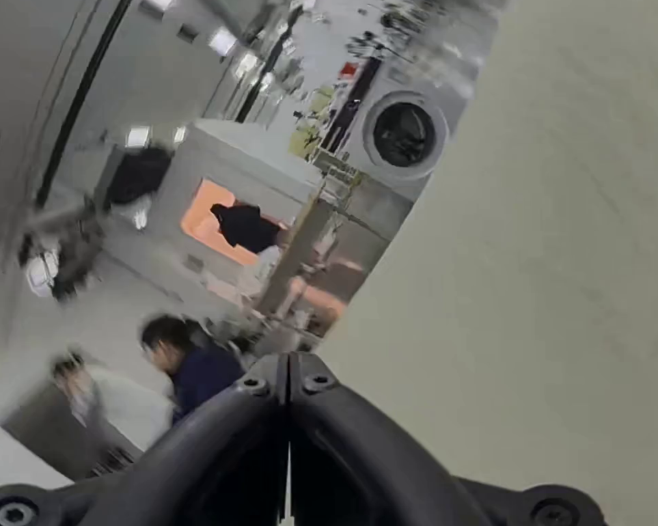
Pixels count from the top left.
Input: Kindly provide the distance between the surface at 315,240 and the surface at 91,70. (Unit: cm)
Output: From the surface at 315,240 to the surface at 91,70 it is 390.2 cm.
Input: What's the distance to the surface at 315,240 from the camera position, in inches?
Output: Relative to the camera, the surface at 315,240 sits at a depth of 85.5 in.
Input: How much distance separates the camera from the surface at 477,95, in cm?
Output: Relative to the camera, the surface at 477,95 sits at a depth of 92.3 cm.
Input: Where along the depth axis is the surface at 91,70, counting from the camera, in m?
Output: The surface at 91,70 lies at roughly 3.737 m from the camera.
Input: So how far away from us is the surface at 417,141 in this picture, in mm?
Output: The estimated depth of the surface at 417,141 from the camera is 2127 mm.
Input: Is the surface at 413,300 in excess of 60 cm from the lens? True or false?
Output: True
